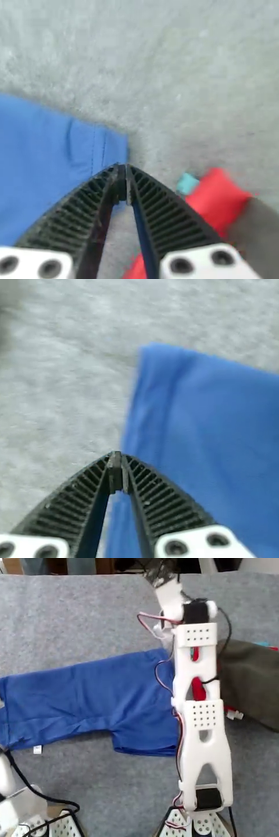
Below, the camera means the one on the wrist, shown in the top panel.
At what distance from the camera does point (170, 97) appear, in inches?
7.9
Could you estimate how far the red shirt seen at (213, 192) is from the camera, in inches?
7.3
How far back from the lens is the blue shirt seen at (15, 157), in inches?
7.5
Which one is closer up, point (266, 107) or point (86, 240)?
point (86, 240)
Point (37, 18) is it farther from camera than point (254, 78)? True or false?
False.
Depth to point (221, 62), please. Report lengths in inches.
8.0
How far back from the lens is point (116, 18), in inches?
7.4
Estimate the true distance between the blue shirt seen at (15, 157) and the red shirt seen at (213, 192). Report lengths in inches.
5.6
